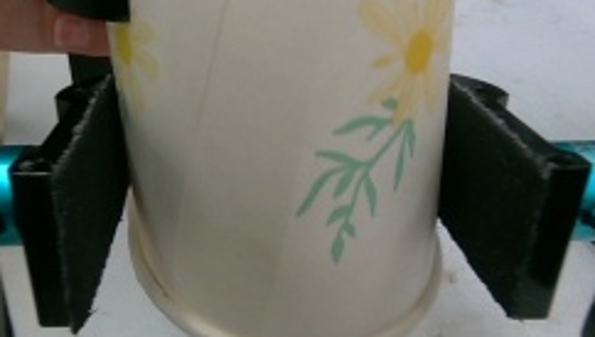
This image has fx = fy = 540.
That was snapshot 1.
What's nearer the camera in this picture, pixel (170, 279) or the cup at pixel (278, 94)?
the cup at pixel (278, 94)

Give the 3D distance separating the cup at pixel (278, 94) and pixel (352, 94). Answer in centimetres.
1.1 centimetres

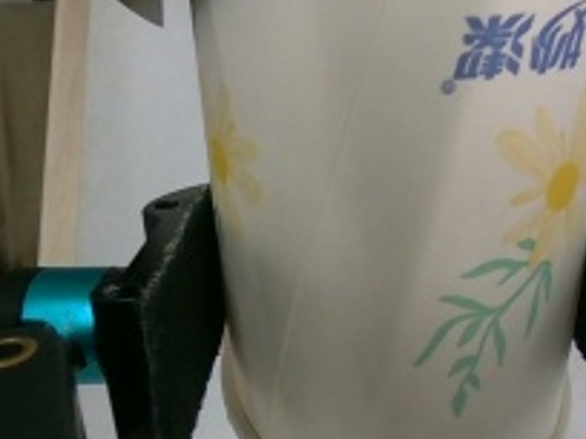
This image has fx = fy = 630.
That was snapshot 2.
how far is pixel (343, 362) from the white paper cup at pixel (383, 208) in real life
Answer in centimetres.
2.4 centimetres

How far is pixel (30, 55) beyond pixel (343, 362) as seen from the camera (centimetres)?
26.5 centimetres

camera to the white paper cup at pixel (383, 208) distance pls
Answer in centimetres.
7.5 centimetres

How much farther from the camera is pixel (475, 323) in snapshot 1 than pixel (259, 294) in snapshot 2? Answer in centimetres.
12.6 centimetres

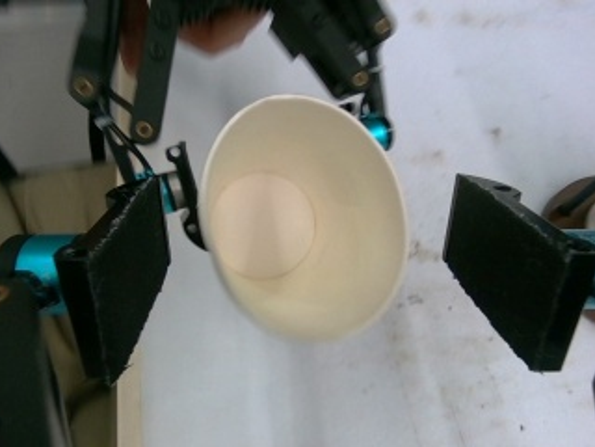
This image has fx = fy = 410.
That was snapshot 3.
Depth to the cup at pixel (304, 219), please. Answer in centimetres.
16.8 centimetres

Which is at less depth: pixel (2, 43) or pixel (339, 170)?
pixel (339, 170)

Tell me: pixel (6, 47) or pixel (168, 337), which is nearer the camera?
pixel (168, 337)

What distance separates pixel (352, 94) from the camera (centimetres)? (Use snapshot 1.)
7.7 centimetres

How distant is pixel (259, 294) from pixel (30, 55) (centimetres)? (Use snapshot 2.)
30.8 centimetres

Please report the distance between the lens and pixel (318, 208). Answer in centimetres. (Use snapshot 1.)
8.4 centimetres

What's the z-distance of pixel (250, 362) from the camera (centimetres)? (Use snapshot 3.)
22.5 centimetres

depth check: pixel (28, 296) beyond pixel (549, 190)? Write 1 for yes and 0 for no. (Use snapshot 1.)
1

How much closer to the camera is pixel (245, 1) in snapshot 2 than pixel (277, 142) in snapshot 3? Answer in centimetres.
7.4 centimetres

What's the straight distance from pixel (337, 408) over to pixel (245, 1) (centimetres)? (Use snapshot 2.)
5.5 centimetres

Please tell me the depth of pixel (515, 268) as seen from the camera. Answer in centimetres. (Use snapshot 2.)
8.0 centimetres

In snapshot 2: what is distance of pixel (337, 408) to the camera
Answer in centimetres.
8.8 centimetres

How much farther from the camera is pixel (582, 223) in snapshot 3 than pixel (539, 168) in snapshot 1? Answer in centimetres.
18.0 centimetres

